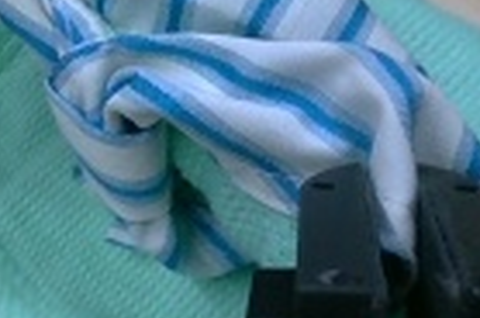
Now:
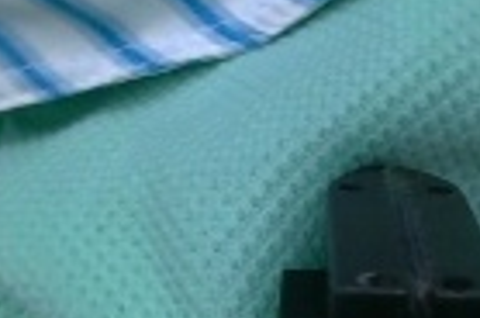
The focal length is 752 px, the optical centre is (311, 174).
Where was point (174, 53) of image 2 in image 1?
moved
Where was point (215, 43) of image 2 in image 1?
moved
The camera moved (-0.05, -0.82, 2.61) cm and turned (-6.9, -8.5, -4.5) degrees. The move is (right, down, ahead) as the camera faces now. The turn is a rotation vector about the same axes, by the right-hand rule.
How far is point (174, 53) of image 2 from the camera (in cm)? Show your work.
In image 1: it moved, so can't triangulate
Depth ~ 13.1 cm
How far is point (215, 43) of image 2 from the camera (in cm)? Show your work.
In image 1: it moved, so can't triangulate
Depth ~ 13.1 cm
